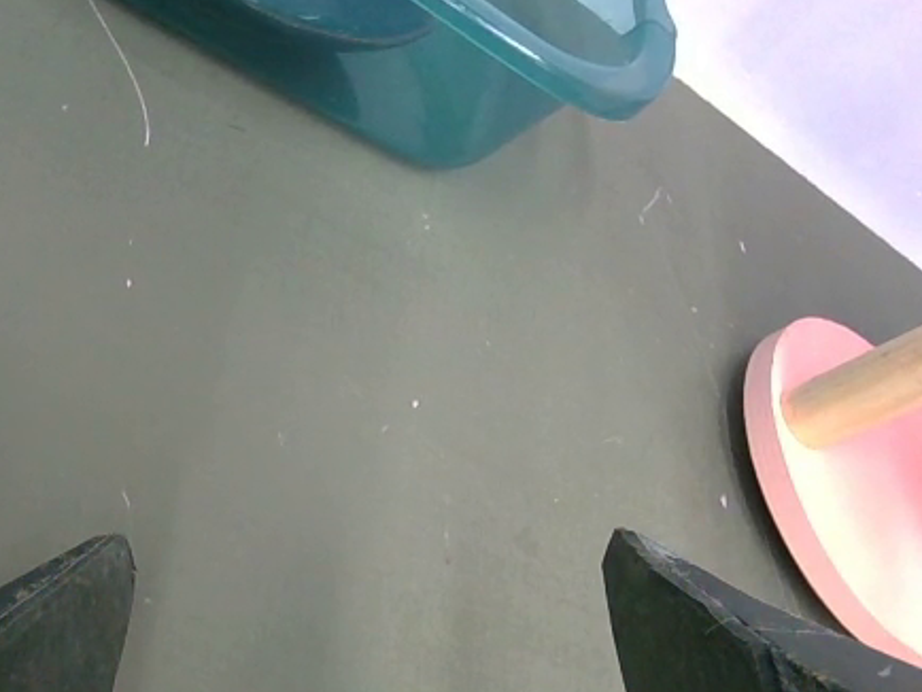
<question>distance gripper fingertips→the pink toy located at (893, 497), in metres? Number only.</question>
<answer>0.360</answer>
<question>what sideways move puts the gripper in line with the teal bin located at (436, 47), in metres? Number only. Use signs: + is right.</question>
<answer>0.024</answer>
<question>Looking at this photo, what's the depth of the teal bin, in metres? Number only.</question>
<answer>0.285</answer>
